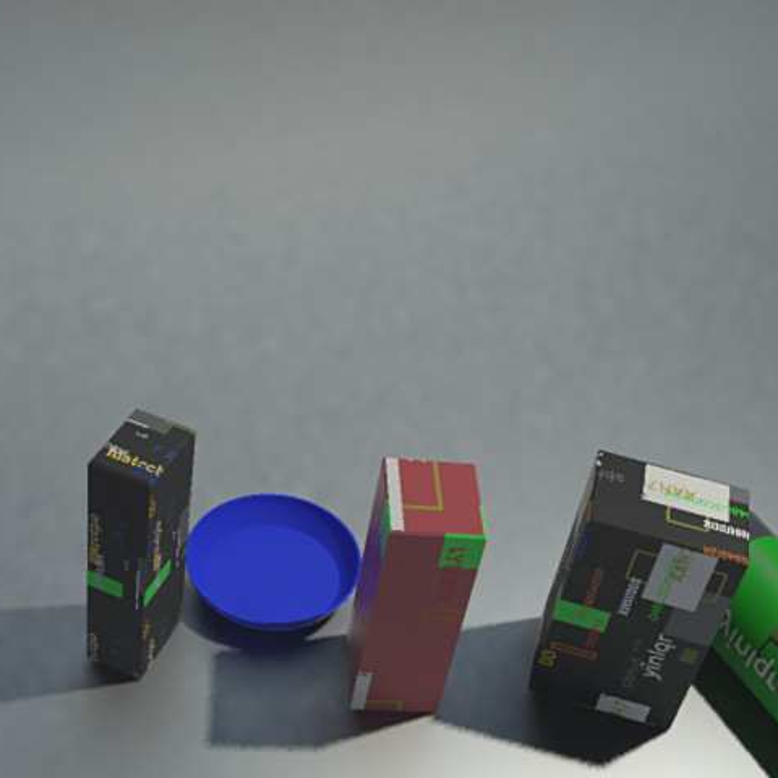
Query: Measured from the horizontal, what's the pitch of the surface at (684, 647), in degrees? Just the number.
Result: 90
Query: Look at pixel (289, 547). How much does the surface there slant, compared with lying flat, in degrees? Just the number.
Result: 0
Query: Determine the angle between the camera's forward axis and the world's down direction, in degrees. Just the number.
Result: 51
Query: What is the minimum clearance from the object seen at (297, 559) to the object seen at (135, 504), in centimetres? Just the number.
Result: 0.6
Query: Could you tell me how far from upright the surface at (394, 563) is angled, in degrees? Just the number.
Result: 0
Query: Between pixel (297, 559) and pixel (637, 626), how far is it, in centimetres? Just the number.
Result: 12.9
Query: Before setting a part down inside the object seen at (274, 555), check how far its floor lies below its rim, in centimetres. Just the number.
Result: 1.0
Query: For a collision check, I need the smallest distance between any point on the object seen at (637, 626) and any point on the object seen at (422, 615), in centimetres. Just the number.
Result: 3.3
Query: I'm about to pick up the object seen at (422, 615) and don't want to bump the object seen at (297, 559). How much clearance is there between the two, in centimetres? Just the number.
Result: 0.4
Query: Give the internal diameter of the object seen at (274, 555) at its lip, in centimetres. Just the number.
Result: 6.1
